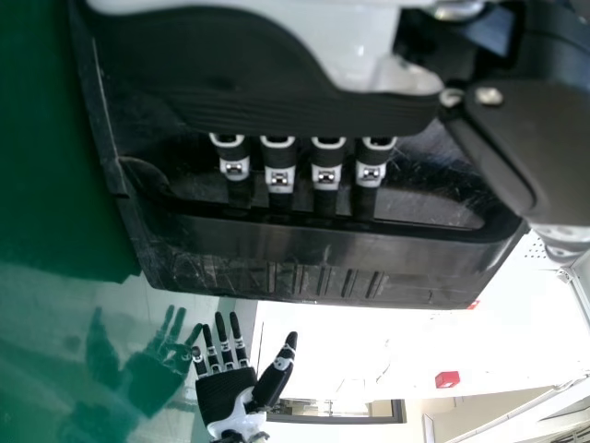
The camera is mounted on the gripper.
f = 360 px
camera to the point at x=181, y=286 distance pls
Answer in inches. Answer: It's 9.3 inches away.
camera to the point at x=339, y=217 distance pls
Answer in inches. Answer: It's 7.0 inches away.
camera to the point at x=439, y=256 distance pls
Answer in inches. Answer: It's 7.2 inches away.
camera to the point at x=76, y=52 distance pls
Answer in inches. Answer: It's 5.0 inches away.
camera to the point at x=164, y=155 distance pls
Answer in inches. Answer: It's 6.4 inches away.
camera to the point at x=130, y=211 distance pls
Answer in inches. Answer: It's 7.4 inches away.
